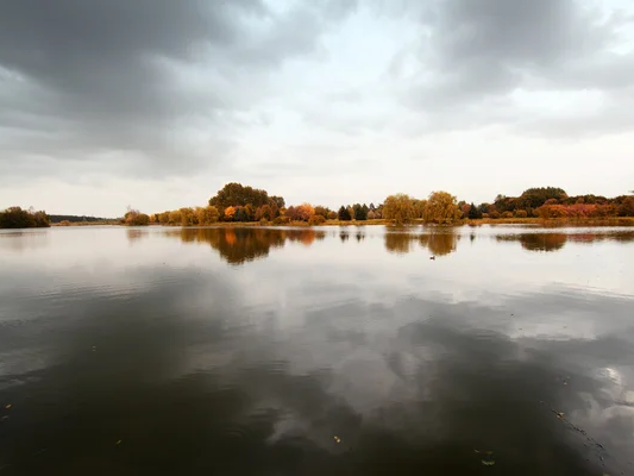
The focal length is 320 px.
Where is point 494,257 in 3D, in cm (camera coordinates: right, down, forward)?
(1892, 214, 3384)

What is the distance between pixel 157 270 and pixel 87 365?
19.4 m

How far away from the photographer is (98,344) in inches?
489

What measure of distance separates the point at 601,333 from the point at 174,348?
16723mm

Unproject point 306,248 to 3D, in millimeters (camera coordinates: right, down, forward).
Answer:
(-1496, 1536, 46895)

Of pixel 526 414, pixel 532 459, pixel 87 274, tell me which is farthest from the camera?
pixel 87 274

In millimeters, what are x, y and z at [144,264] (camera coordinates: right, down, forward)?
(-17068, 2701, 32392)

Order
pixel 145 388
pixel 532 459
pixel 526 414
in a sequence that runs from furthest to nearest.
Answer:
pixel 145 388
pixel 526 414
pixel 532 459

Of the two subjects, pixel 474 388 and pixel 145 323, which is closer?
pixel 474 388

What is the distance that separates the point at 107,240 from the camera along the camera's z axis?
65.6 m

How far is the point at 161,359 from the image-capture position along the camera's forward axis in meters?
11.0

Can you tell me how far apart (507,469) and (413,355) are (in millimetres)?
4981

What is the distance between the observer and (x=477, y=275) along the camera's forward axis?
2459 centimetres

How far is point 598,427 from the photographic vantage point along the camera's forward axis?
711 centimetres

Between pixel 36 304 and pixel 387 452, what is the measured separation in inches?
821

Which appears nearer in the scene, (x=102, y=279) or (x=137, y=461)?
(x=137, y=461)

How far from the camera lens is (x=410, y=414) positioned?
7.74 m

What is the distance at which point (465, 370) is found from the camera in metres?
9.81

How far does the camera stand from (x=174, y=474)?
6.17 m

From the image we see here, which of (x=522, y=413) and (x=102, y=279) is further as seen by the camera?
(x=102, y=279)

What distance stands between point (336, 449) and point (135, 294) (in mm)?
17821

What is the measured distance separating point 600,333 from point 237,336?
1464 cm

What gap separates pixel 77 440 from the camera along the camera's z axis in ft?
23.4
